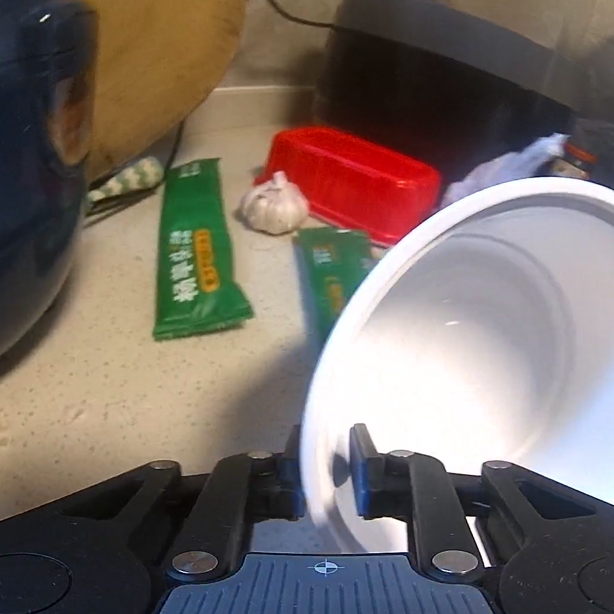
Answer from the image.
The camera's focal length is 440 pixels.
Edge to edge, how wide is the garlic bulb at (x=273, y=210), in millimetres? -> Probably around 50mm.
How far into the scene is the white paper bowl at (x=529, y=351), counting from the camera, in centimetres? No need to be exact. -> Estimated at 16cm.
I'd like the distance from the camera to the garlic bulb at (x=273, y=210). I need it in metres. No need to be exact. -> Approximately 0.33m.
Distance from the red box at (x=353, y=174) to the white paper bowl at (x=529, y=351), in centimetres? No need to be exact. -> My estimate is 25cm.
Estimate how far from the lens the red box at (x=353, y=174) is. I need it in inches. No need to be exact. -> Estimated at 14in.
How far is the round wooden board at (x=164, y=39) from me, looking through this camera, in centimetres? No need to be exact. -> Maybe 29cm.
